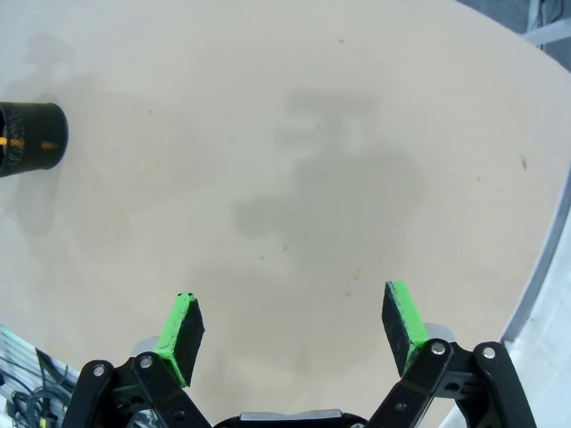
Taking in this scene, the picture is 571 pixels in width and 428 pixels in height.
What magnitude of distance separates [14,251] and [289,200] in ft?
1.294

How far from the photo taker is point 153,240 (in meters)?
0.326

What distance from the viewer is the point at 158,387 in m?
0.078

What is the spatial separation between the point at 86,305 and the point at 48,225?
0.372ft

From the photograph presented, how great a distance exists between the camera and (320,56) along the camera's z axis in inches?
10.93

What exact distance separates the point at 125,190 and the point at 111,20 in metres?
0.194

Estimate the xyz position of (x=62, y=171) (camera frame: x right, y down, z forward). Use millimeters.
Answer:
(-261, -57, 313)

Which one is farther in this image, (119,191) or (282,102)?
(119,191)

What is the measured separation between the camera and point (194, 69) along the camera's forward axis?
0.284 m

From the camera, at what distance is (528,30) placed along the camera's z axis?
1001 millimetres

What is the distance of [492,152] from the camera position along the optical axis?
28.9 cm

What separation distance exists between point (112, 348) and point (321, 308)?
0.920 ft

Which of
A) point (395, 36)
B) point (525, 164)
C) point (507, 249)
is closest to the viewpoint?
point (395, 36)

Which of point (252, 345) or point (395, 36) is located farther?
point (252, 345)

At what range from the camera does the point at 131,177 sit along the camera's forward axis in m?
0.311

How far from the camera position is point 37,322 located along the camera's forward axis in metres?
0.366

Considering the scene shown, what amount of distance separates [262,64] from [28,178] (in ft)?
1.052

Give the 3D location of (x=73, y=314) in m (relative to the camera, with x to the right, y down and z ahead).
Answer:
(-0.286, 0.126, 0.356)

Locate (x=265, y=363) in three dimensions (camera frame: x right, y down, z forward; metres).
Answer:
(-0.024, 0.168, 0.356)

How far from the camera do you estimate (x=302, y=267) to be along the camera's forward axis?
32.5 cm

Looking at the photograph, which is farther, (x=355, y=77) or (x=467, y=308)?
(x=467, y=308)

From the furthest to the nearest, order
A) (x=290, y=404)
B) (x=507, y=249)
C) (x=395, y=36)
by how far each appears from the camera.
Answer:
1. (x=290, y=404)
2. (x=507, y=249)
3. (x=395, y=36)

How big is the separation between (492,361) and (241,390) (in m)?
0.355
